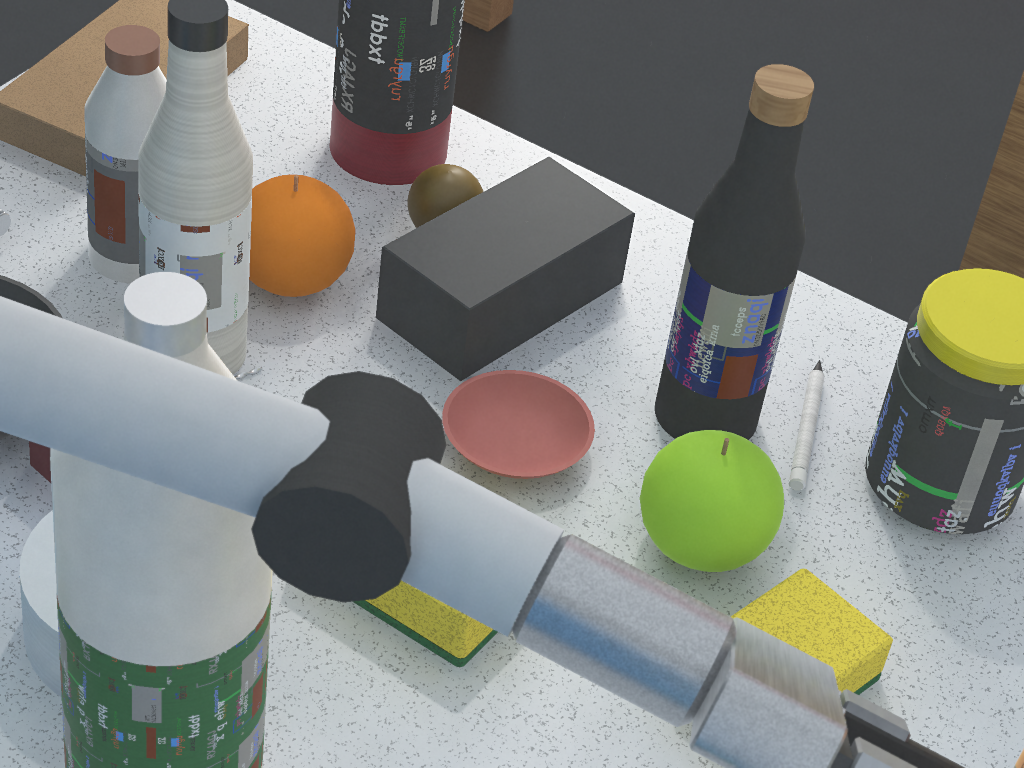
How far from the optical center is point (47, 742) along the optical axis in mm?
1016

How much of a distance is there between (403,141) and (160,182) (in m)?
0.256

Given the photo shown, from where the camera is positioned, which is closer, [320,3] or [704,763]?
[704,763]

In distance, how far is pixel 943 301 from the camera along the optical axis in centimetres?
113.1

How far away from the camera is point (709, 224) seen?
1127 mm

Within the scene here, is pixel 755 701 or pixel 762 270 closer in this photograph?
pixel 755 701

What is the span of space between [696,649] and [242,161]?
51.7 cm

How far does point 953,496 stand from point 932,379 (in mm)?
76

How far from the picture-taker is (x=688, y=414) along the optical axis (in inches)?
47.27

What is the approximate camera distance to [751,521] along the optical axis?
43.40 inches

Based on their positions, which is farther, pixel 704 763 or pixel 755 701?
pixel 704 763

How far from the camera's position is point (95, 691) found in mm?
882

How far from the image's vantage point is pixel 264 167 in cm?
136.0

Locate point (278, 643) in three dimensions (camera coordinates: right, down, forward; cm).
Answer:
(-11.7, 13.0, 107.6)

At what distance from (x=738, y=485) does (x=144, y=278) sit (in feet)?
1.336

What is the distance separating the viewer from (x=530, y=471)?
1.179 meters

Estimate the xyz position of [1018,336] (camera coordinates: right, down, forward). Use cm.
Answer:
(26.3, -2.5, 111.7)
